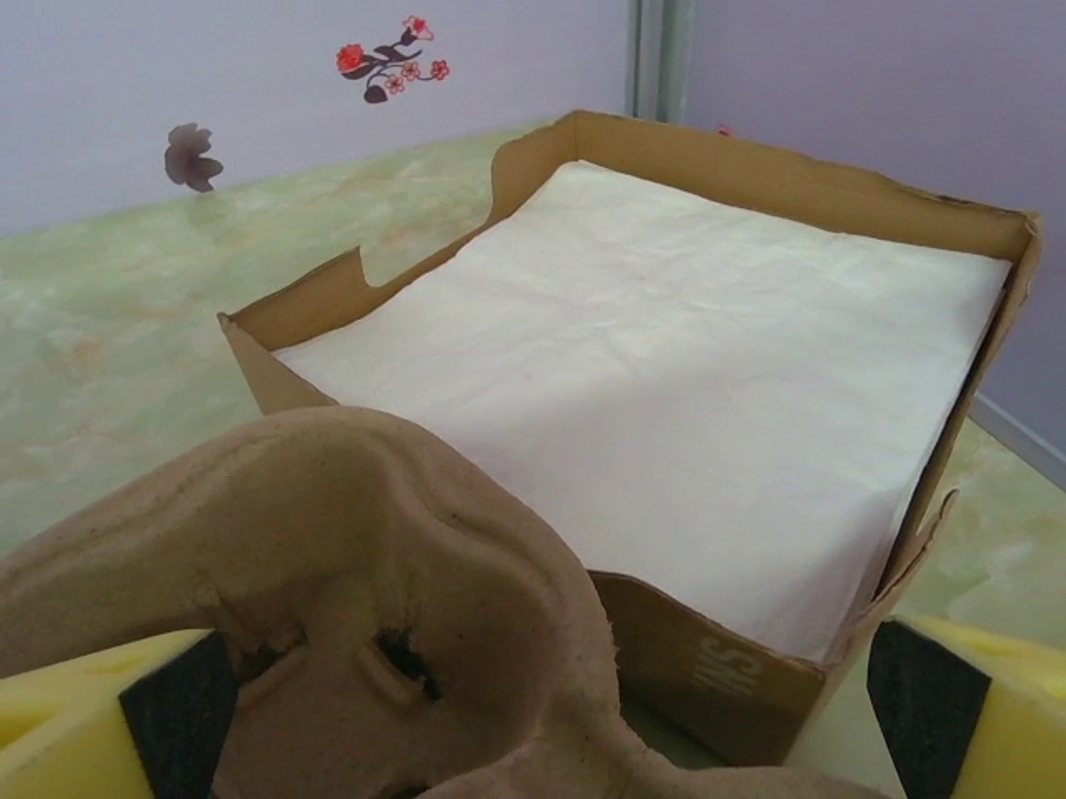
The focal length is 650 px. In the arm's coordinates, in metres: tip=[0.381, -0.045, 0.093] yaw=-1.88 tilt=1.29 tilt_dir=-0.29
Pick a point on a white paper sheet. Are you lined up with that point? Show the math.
White paper sheet: at (712, 387)
Spot straight below the gripper: (567, 780)
Gap right in the picture ≈ 0.050 m
Gap up in the picture ≈ 0.110 m
Picture right, in the arm's axes = (cos(yaw), sin(yaw)) = (cos(-1.88), sin(-1.88)) = (-0.304, -0.953)
Picture up, in the arm's axes = (-sin(yaw), cos(yaw)) = (0.953, -0.304)
Move = gap right × picture right + gap up × picture up = 0.050 × (-0.304, -0.953) + 0.110 × (0.953, -0.304) = (0.090, -0.081) m
New position = tip + move = (0.381, -0.045) + (0.090, -0.081) = (0.471, -0.126) m
Length of the move = √(0.090² + (-0.081)²) = 0.121 m
Lined up (within 0.02 m)? 0.121 ≥ 0.02, so no
